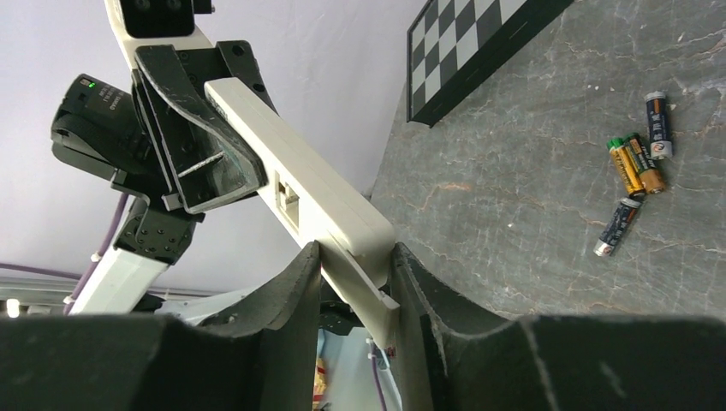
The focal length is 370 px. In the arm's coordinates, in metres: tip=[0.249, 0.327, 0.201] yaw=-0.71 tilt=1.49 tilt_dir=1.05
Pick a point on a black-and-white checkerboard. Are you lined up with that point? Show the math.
Black-and-white checkerboard: at (455, 26)
Going straight down, the gripper lands at: (668, 291)
Error right in the image ~ -0.088 m
Error up in the image ~ 0.321 m
Image right, in the arm's axes = (cos(yaw), sin(yaw)) = (cos(-0.71), sin(-0.71)) = (0.758, -0.652)
Image up, in the arm's axes = (-sin(yaw), cos(yaw)) = (0.652, 0.758)
Move = error right * image right + error up * image up = -0.088 * (0.758, -0.652) + 0.321 * (0.652, 0.758) = (0.143, 0.301) m
Goal = tip + move = (0.249, 0.327) + (0.143, 0.301) = (0.392, 0.628) m
Length of the move = sqrt(0.143**2 + 0.301**2) = 0.333 m
Lined up (within 0.02 m)? 0.333 >= 0.02, so no
